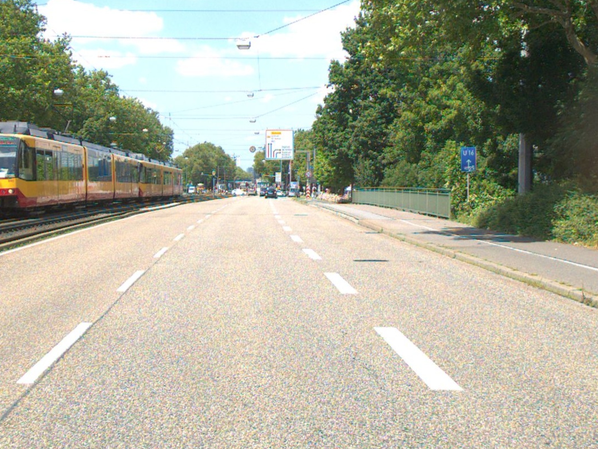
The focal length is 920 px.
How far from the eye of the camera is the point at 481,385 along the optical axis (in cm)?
719

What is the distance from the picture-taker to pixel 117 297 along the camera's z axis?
39.9 feet

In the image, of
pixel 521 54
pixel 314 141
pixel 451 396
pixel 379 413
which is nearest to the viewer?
pixel 379 413

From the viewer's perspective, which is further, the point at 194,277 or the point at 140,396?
the point at 194,277

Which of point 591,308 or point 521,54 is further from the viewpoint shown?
point 521,54

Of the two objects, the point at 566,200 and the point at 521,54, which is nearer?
the point at 566,200

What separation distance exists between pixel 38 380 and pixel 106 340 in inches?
73.9

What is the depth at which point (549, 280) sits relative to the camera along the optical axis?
14.5 m

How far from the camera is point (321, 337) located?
9.23 m

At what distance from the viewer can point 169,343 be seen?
28.9ft

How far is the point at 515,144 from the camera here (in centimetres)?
3352

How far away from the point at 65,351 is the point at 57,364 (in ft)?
1.97

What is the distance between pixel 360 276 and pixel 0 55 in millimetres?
62919

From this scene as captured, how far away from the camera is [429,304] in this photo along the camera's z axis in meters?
12.0

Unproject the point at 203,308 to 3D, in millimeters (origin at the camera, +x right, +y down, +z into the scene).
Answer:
(-1157, 958, 11116)

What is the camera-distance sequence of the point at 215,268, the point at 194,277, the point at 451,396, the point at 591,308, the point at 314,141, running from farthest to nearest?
the point at 314,141 → the point at 215,268 → the point at 194,277 → the point at 591,308 → the point at 451,396

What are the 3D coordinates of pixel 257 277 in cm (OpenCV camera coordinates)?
(-68, 81, 1492)

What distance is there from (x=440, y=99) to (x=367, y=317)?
55.7 metres

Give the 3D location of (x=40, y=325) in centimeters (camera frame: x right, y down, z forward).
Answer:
(-270, 101, 956)

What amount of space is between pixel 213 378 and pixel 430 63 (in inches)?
2529

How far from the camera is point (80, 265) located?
16.4 m

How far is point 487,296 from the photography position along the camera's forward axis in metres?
13.0

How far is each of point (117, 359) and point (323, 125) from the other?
69.9 m
